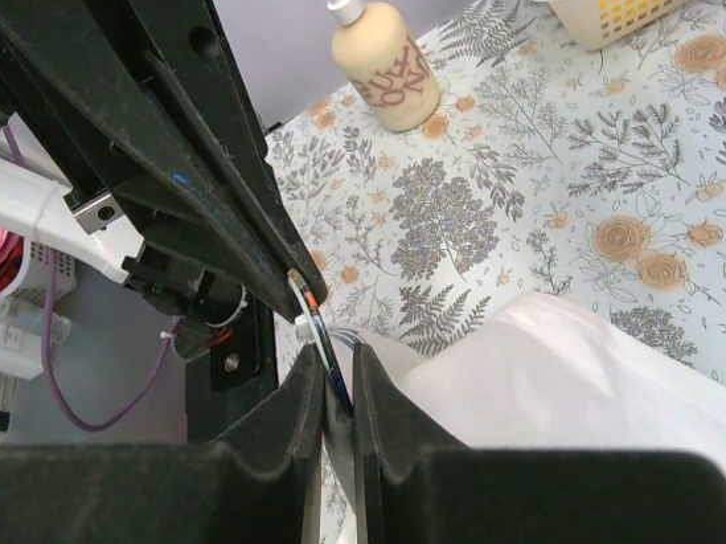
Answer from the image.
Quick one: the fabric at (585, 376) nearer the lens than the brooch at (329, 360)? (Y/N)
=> N
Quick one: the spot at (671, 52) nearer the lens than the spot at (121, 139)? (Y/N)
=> N
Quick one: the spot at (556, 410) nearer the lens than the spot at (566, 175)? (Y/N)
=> Y
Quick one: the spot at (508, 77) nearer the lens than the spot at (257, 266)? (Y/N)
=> N
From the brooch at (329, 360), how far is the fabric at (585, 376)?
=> 11.3 in
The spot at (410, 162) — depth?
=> 22.2 in
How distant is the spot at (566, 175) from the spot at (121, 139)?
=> 15.9 in
